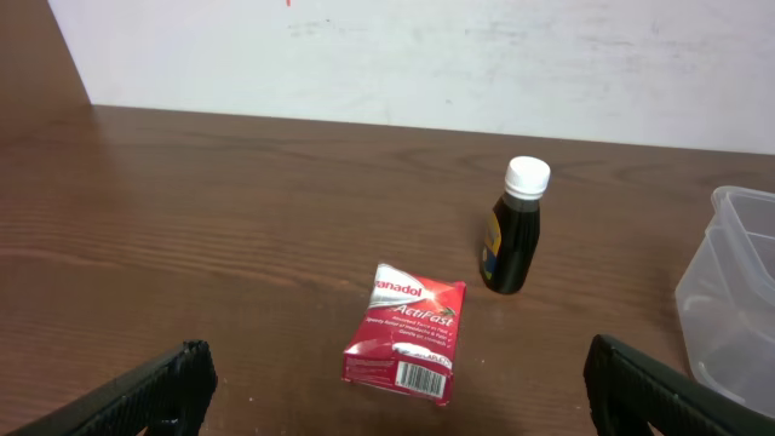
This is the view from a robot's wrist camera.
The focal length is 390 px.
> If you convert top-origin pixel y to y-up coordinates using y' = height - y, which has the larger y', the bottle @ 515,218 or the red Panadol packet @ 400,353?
The bottle.
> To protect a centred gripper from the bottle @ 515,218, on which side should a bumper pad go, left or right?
Right.
